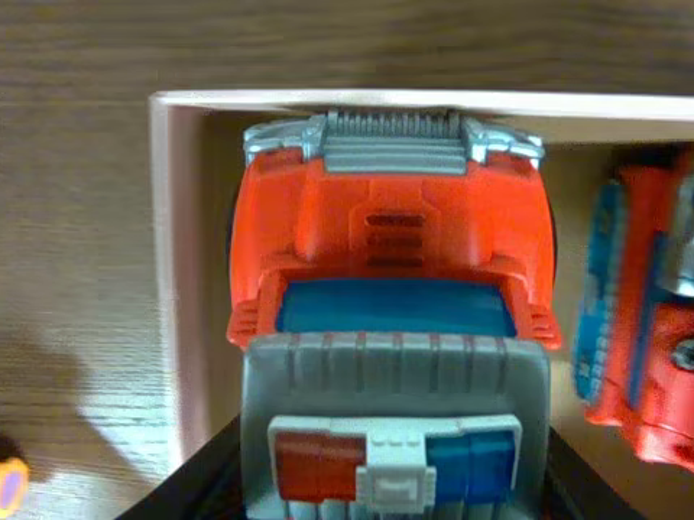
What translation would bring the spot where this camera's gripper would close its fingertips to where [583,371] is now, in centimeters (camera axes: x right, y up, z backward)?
(8.0, -0.6, -6.9)

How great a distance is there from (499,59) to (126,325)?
20.1 cm

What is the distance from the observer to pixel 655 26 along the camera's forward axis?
0.515 ft

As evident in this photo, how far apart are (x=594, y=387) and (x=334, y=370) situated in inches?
4.90

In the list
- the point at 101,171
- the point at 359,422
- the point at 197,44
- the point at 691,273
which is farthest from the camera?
the point at 101,171

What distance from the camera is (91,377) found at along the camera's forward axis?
0.238m

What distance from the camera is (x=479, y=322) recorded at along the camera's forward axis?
2.74 inches

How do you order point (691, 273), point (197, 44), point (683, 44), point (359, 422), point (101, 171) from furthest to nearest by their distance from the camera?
point (101, 171) → point (197, 44) → point (683, 44) → point (691, 273) → point (359, 422)

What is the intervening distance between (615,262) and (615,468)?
0.095 meters

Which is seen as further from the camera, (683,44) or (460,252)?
(683,44)

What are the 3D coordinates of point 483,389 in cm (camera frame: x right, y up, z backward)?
(1.9, -1.8, -6.5)

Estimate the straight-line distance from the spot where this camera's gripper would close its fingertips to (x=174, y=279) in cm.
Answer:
5.4

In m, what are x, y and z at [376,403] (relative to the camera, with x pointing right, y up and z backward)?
(0.004, -0.020, -0.066)

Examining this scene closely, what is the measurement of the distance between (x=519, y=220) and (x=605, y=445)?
0.489ft

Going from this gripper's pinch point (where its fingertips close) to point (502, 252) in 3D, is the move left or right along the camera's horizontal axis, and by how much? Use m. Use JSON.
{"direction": "right", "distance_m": 0.022}

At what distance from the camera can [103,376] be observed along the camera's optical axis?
236 mm

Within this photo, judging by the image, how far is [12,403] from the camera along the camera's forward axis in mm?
252

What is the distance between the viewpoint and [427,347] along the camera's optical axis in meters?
0.065

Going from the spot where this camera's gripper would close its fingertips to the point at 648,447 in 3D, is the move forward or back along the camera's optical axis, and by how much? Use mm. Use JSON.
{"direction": "forward", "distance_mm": 32}

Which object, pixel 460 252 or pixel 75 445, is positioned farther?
pixel 75 445

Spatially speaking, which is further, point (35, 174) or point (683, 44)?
point (35, 174)

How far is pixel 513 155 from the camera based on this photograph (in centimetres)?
8.3

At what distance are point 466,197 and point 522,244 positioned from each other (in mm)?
13

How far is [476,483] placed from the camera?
65 mm

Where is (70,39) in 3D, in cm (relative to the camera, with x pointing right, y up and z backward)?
(-12.0, 9.6, -20.9)

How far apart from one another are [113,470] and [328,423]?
0.230m

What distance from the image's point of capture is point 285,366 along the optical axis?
0.066 metres
